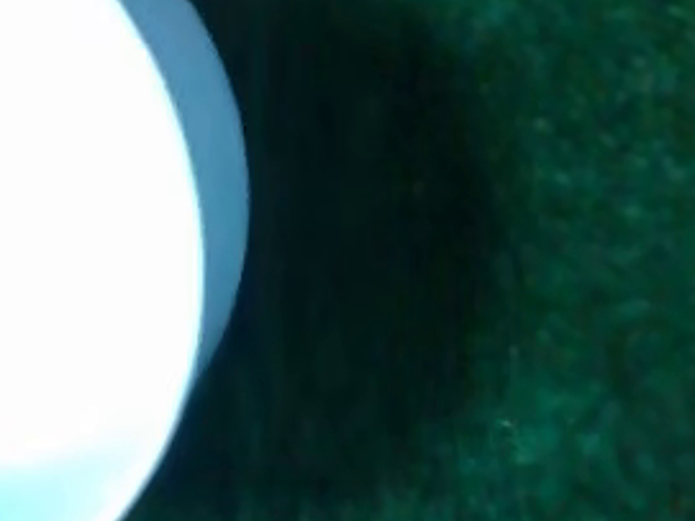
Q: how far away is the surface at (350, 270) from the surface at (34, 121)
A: 2.2 inches
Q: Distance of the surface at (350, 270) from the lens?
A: 9.7 inches
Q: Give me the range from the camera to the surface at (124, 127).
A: 9.7 inches
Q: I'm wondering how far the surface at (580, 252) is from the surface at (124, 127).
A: 2.9 inches
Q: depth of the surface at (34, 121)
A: 9.8 inches
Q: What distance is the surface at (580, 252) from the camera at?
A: 9.5 inches
